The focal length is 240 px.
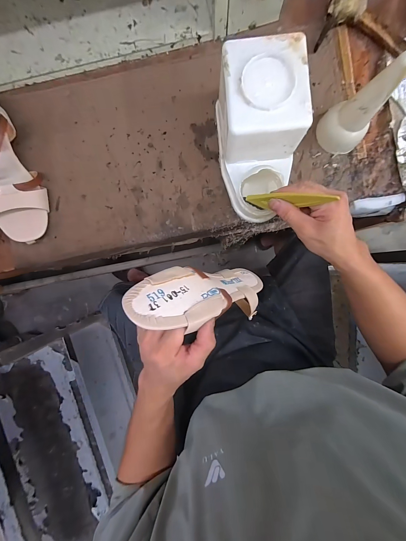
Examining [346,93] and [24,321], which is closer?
[346,93]

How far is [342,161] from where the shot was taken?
0.385m

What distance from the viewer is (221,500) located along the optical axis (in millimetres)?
228

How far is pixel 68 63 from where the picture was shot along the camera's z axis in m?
0.391

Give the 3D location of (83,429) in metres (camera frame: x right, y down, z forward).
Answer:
(-0.337, 0.451, 0.671)

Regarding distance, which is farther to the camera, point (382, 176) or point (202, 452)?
point (382, 176)

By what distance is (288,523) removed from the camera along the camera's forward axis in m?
0.195

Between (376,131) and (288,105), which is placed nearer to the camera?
(288,105)

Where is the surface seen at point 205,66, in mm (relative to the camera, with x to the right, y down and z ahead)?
(4, -336, 390)

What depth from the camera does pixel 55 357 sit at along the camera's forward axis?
65.3 cm

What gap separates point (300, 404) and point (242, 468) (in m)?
0.105

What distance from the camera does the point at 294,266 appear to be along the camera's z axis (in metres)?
0.579

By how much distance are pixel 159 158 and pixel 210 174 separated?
9.0 centimetres

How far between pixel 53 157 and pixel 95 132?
8.3cm

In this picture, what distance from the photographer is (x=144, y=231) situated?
0.397 meters

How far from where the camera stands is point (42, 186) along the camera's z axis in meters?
0.397

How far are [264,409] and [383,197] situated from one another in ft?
1.232

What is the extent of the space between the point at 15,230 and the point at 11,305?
0.976 meters

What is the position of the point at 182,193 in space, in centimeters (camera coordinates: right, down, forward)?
(-3.4, -12.8, 39.5)

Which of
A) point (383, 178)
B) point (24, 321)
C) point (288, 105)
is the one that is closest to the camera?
point (288, 105)

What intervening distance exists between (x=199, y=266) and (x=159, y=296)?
0.825 m

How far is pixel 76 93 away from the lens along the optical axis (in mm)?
398

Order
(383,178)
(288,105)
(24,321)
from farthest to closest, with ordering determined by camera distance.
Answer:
(24,321) > (383,178) > (288,105)
